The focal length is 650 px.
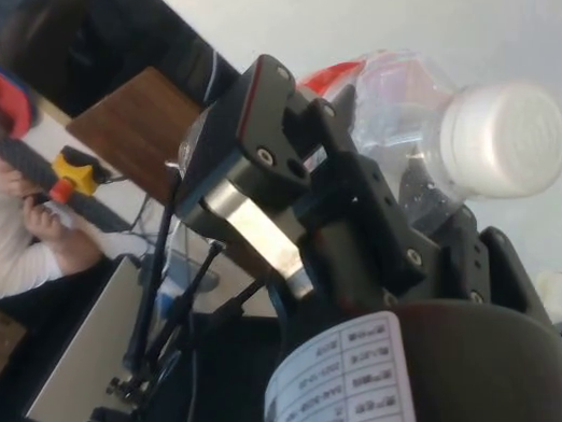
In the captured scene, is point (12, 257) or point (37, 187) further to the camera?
point (12, 257)

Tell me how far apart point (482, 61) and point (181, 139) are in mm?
587

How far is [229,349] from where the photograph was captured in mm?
1282

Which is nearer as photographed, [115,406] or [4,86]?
[115,406]

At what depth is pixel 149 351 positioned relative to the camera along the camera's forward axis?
3.666ft

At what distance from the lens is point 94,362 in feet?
4.63

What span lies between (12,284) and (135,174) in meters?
0.93

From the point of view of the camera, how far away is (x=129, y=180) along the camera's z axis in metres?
1.31

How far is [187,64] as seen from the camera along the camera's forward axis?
945mm

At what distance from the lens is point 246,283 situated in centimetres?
157.1

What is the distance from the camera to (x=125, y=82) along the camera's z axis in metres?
1.01

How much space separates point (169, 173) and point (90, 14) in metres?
1.23

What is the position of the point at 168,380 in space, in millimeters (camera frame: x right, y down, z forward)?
(-199, 301, 1165)

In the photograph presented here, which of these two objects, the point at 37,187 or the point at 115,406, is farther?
the point at 37,187

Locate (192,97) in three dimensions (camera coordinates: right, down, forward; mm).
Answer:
(-131, -167, 966)

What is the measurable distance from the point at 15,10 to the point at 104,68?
0.47m

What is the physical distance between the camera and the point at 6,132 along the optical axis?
133.7cm
